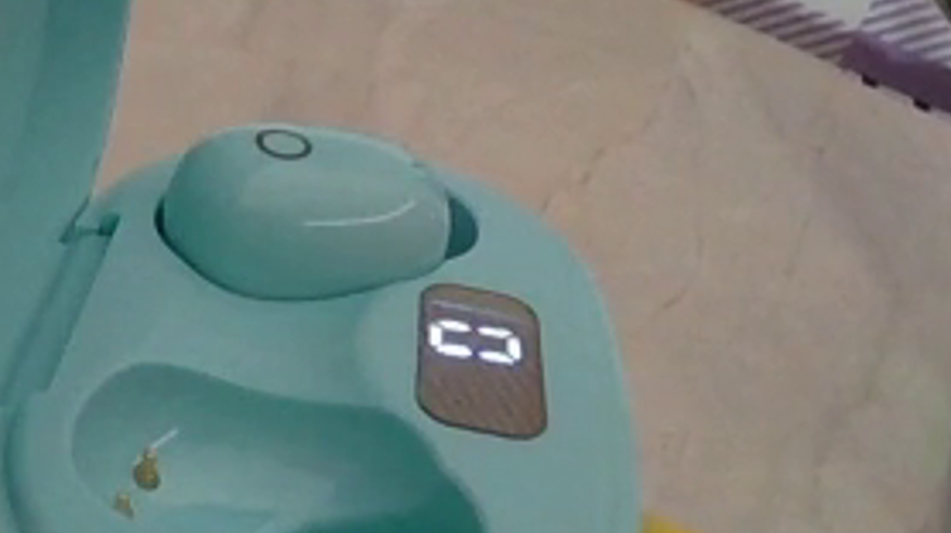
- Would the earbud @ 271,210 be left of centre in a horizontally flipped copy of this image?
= no
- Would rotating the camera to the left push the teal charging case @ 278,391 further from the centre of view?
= no
